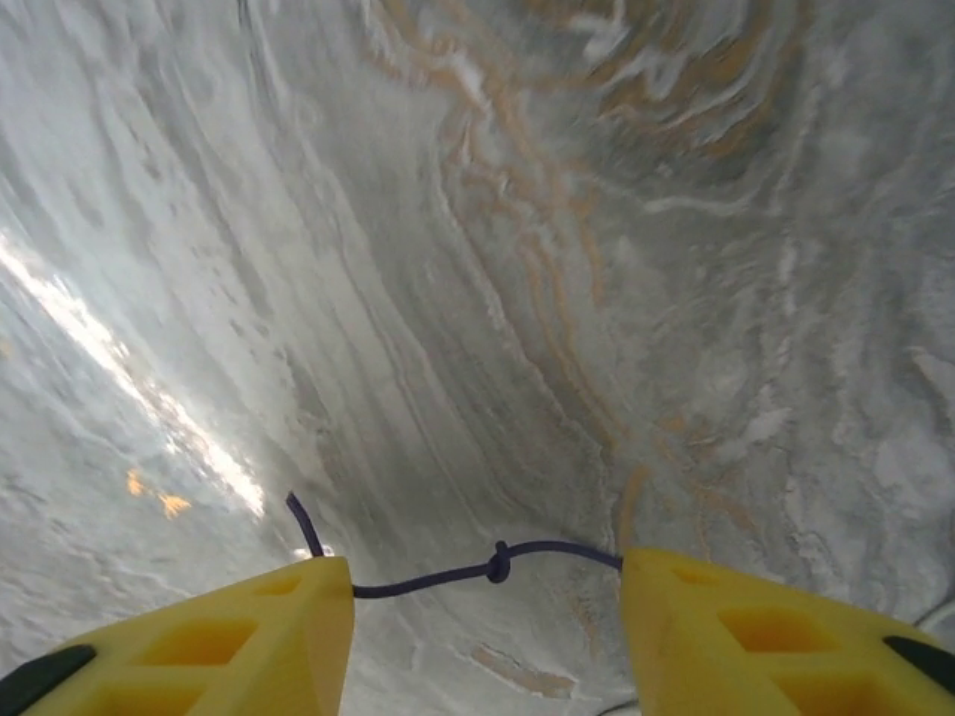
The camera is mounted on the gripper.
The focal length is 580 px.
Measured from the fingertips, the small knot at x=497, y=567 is 2cm away.
